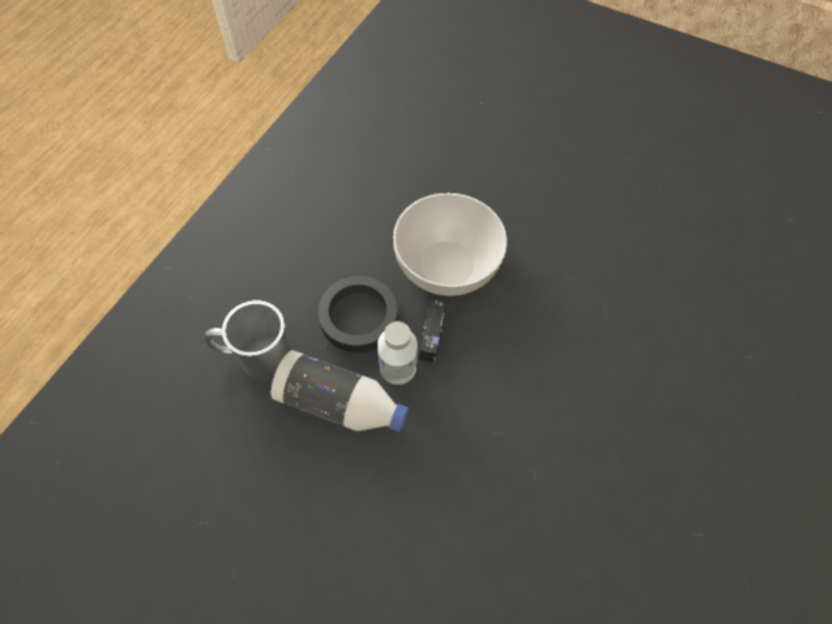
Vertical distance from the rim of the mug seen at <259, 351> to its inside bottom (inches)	3 inches
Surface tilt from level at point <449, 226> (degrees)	46 degrees
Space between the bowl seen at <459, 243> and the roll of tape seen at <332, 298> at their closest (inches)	1 inch
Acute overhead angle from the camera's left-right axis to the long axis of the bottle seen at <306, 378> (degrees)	21 degrees
